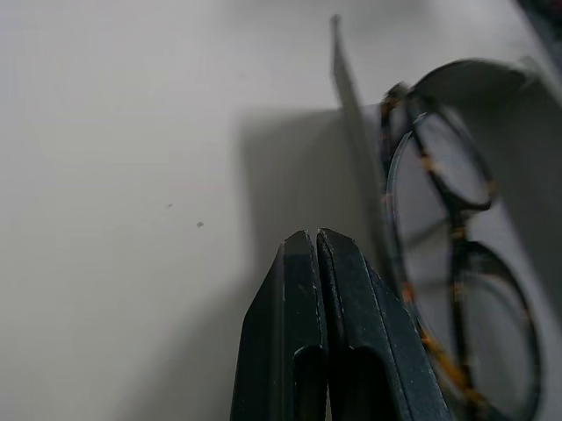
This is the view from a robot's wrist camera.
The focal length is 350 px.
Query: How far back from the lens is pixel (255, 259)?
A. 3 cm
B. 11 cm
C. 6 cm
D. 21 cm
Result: B.
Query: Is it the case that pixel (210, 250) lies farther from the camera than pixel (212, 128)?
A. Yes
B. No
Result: B.
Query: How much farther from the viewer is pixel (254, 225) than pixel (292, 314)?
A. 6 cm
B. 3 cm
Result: A.
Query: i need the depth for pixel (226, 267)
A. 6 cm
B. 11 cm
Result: B.
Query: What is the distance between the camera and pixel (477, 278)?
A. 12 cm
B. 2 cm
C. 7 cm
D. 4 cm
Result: A.
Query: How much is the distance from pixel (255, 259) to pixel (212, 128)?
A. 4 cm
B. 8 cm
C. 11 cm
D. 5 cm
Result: D.
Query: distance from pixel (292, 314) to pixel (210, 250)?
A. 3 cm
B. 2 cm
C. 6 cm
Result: C.
